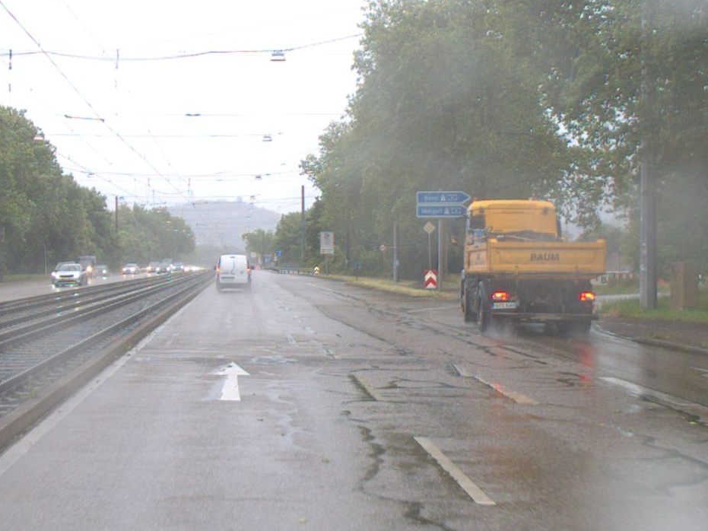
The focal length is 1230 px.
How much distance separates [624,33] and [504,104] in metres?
26.7

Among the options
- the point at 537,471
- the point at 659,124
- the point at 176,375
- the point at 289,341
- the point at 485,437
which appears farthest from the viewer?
the point at 659,124

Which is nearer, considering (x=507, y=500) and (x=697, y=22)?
(x=507, y=500)

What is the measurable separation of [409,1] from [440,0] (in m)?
2.23

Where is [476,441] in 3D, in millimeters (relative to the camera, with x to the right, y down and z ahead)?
(1076, 1481, 10930)

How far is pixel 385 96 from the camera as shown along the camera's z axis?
65271 mm

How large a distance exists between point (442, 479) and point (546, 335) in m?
18.3

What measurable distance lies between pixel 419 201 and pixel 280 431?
4695 centimetres

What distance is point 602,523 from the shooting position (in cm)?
751

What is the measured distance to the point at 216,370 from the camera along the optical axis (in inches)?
680

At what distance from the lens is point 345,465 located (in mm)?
9437

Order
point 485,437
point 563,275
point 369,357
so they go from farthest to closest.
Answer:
point 563,275 → point 369,357 → point 485,437

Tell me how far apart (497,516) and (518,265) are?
18749 mm

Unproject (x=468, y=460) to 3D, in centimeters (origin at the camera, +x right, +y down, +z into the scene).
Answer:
(90, 147, 981)

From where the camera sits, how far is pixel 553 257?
85.8 ft

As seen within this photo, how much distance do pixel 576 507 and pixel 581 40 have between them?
37383mm

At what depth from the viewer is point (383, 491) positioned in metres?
8.38

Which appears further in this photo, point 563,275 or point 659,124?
point 659,124

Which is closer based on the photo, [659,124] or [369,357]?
[369,357]

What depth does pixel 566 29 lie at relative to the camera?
47389 mm

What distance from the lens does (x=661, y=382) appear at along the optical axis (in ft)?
54.3

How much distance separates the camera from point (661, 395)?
14843 millimetres

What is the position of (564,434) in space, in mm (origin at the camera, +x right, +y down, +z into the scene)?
(1934, 1486, 11426)
